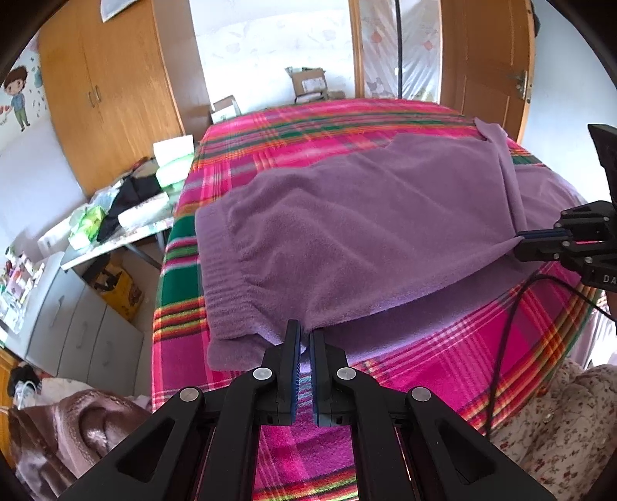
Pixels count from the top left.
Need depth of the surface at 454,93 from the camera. 1186 mm.
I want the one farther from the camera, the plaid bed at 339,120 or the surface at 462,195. The plaid bed at 339,120.
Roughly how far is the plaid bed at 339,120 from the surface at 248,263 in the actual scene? 420 mm.
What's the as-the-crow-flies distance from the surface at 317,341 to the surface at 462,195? 202 mm.
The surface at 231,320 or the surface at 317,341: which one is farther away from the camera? The surface at 231,320.
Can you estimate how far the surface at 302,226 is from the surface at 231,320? 73 mm.
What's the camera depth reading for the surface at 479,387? 103 mm.
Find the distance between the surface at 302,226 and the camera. 150 mm.
